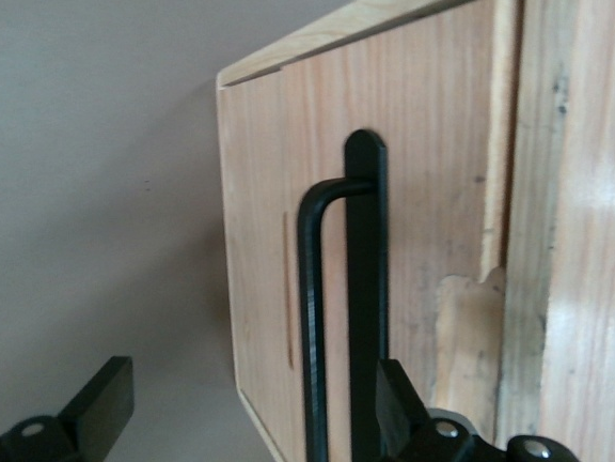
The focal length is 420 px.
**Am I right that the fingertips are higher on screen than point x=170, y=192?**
No

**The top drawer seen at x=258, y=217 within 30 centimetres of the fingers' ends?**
Yes

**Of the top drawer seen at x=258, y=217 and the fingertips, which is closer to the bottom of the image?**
The fingertips

